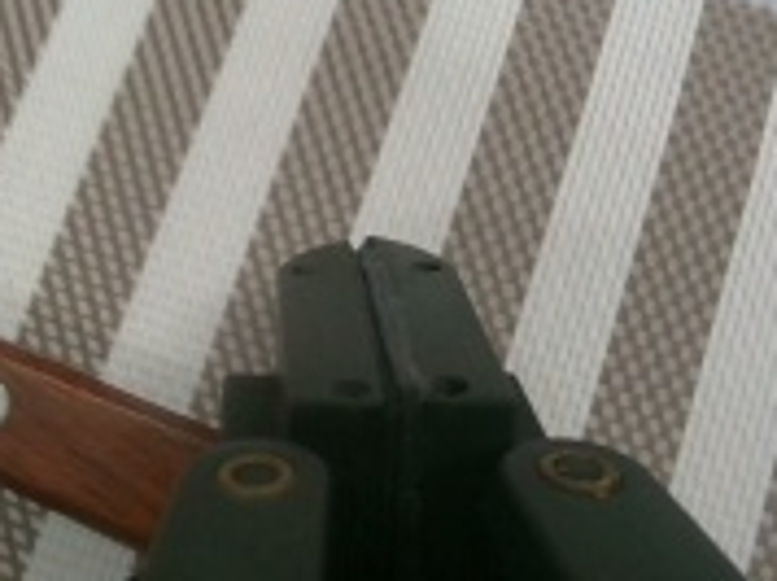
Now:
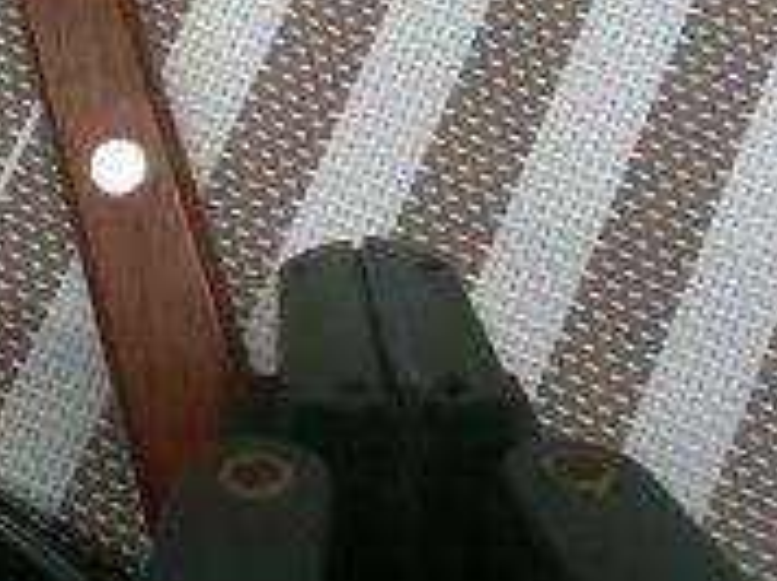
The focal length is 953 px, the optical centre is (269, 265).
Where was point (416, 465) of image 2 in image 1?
on the gripper
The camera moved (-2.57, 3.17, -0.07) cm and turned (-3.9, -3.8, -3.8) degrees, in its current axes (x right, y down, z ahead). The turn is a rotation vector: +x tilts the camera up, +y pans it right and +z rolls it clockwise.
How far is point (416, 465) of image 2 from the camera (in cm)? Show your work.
In image 1: it moves with the camera, so can't triangulate
Estimated depth ≈ 7.5 cm
